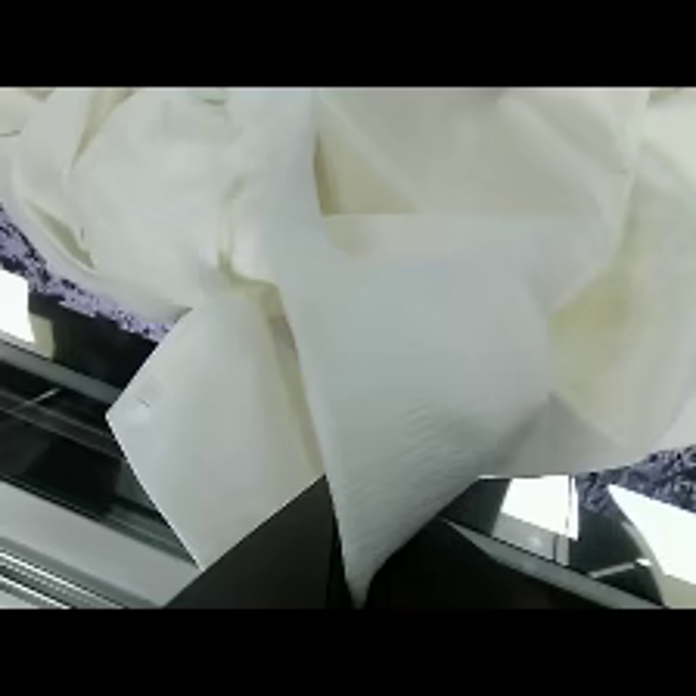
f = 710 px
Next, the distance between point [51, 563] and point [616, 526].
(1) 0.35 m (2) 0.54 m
(1)
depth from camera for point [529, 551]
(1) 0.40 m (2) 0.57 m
(1)
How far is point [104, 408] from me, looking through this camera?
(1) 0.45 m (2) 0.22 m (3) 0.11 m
(1)
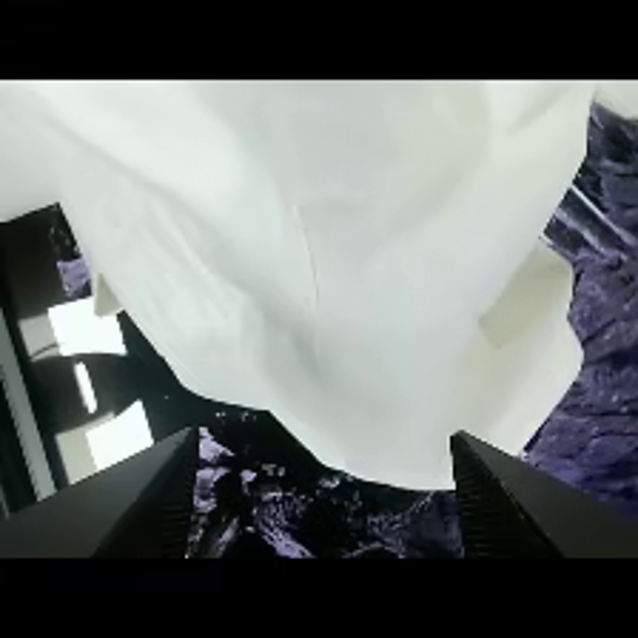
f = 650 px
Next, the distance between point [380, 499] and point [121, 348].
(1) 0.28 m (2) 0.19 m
(2)
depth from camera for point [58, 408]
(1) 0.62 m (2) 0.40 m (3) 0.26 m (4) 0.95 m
(2)
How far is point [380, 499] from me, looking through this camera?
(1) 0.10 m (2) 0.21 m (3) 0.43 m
(3)
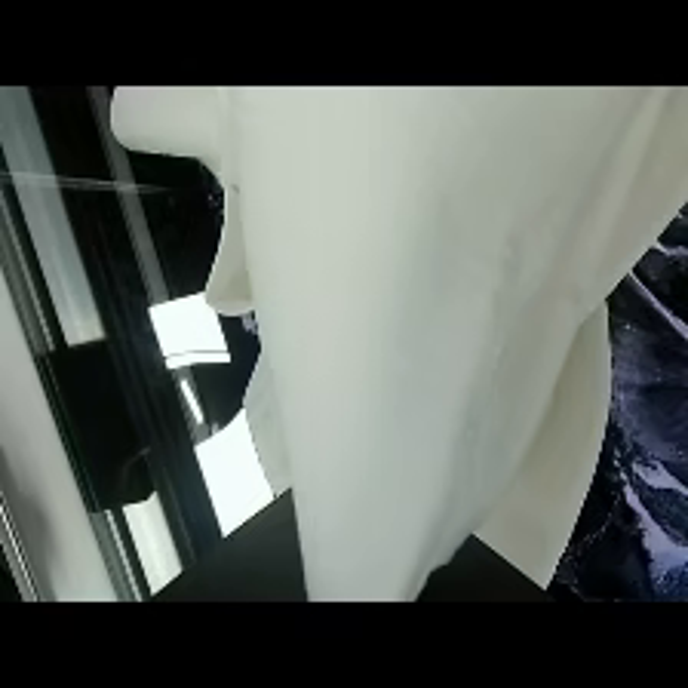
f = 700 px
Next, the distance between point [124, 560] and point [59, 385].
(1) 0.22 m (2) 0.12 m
(2)
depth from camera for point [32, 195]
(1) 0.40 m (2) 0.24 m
(1)
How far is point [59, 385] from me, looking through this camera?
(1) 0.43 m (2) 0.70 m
(1)
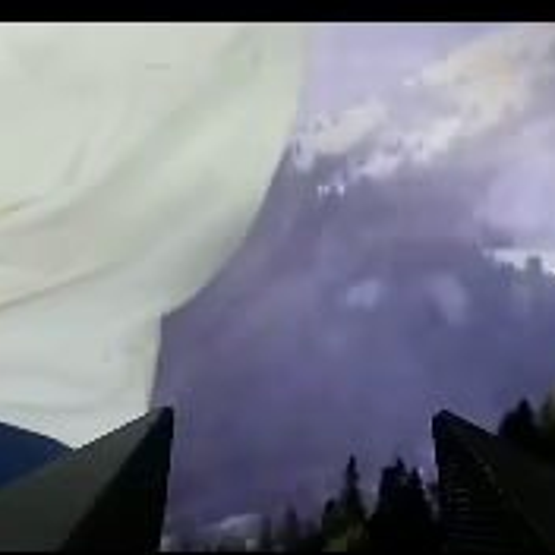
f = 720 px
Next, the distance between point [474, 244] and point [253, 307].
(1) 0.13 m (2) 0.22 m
(1)
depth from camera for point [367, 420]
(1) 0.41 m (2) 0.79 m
(1)
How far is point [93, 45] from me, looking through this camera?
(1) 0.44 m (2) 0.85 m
(1)
